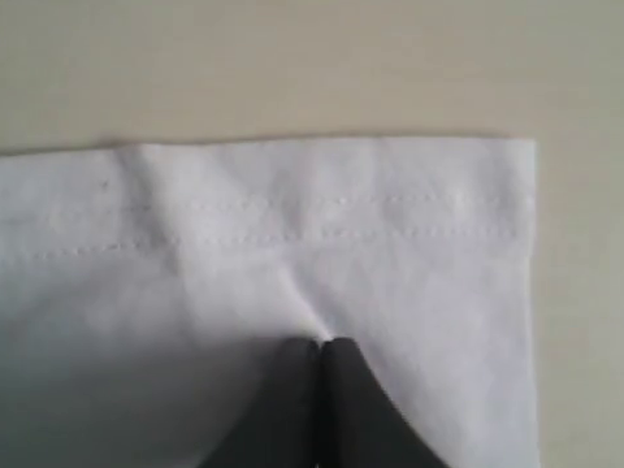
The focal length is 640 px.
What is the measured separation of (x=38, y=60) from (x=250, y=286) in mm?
54

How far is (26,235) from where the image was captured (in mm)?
112

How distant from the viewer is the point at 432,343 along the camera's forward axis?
12.1cm

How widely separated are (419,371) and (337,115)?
0.050 meters

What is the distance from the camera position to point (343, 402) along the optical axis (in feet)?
0.303

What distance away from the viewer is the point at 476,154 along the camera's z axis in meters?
0.121

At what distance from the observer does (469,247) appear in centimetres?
12.1

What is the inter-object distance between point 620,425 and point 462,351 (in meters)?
0.035

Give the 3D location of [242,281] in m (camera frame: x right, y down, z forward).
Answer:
(-0.013, 0.009, 0.116)

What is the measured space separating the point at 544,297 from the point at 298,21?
0.070 metres

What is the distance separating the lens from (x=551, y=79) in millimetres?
123

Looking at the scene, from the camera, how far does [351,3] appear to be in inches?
4.66

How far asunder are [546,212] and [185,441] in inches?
3.13

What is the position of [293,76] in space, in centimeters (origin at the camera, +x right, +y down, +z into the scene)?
(-0.3, -2.9, 11.8)

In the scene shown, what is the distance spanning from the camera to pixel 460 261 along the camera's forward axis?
0.121 meters

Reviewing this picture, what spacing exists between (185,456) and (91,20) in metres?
0.080

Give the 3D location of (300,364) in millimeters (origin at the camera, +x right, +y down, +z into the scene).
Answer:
(-2, 21, 104)

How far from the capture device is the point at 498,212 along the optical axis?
12.2 cm
